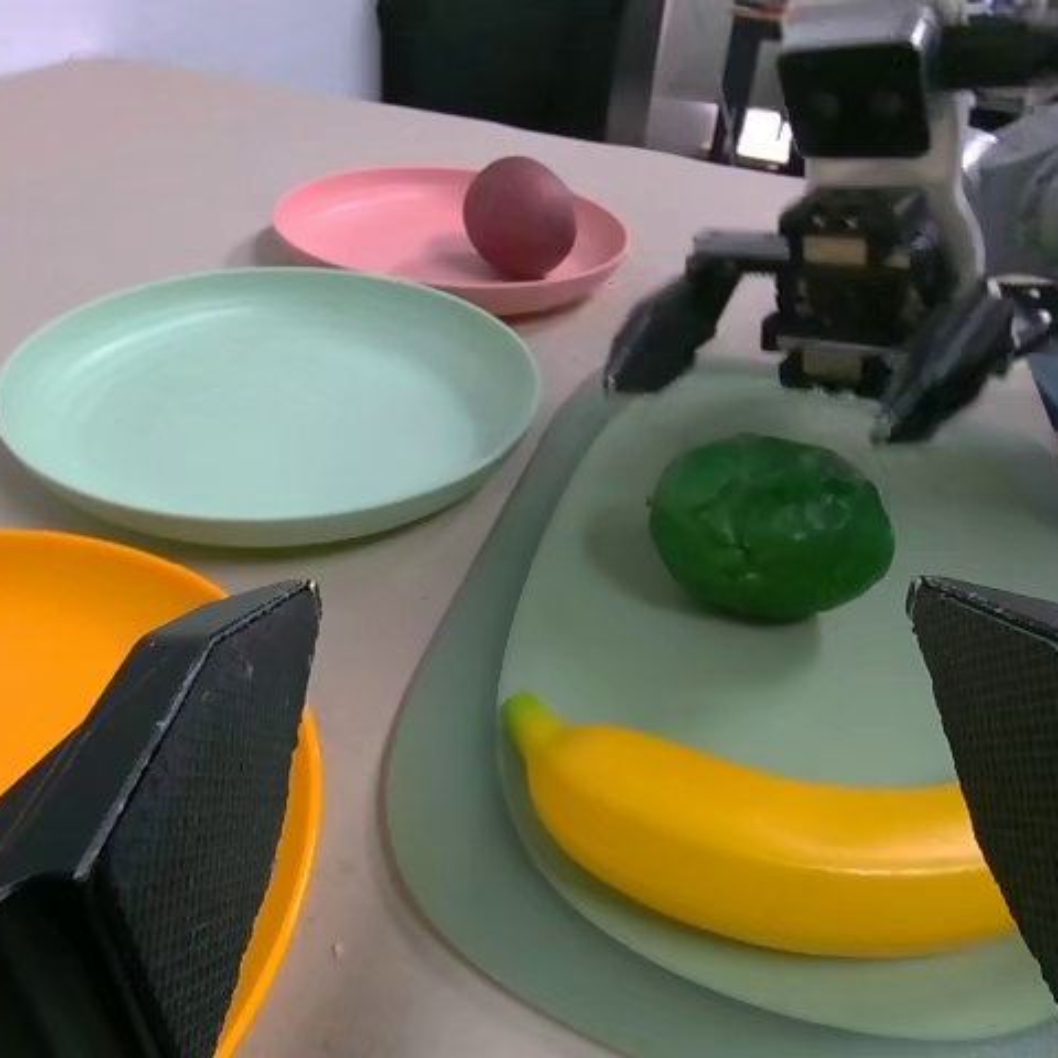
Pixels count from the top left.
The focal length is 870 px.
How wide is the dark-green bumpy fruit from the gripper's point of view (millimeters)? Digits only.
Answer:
63
